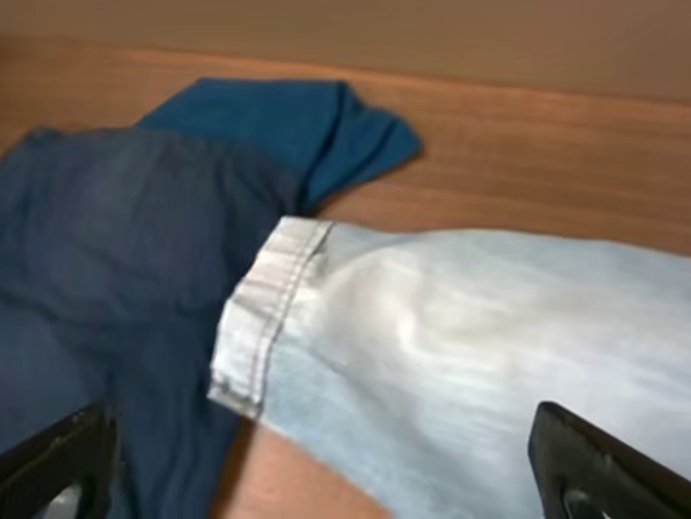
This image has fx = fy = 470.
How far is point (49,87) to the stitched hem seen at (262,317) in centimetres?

Approximately 34.1 cm.

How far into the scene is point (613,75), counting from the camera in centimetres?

Approximately 32.4 cm.

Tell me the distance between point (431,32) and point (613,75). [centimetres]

Approximately 12.8 cm.

